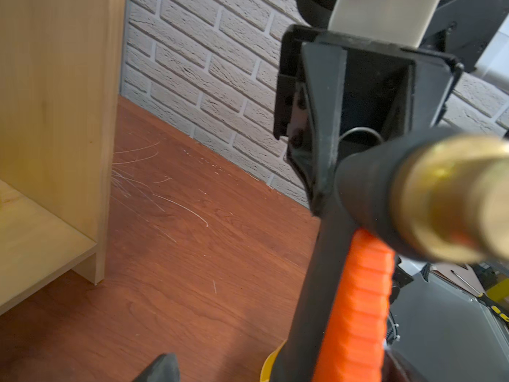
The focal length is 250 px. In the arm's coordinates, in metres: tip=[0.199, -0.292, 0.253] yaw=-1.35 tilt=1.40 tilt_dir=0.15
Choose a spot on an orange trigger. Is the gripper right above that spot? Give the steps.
Orange trigger: at (353, 318)
Where the gripper would land: (281, 360)
Offset right in the picture ~ 0.008 m
Offset up in the picture ~ -0.003 m
Picture right, in the arm's axes = (cos(yaw), sin(yaw)) = (cos(-1.35), sin(-1.35)) = (0.219, -0.976)
Picture up, in the arm's axes = (-sin(yaw), cos(yaw)) = (0.976, 0.219)
Move = offset right * picture right + offset up * picture up = 0.008 * (0.219, -0.976) + (-0.003) * (0.976, 0.219) = (-0.001, -0.008) m
Target = tip + move = (0.199, -0.292) + (-0.001, -0.008) = (0.198, -0.300) m
Distance to move = sqrt((-0.001)**2 + (-0.008)**2) = 0.008 m
Lined up (within 0.02 m)? 0.008 < 0.02, so yes
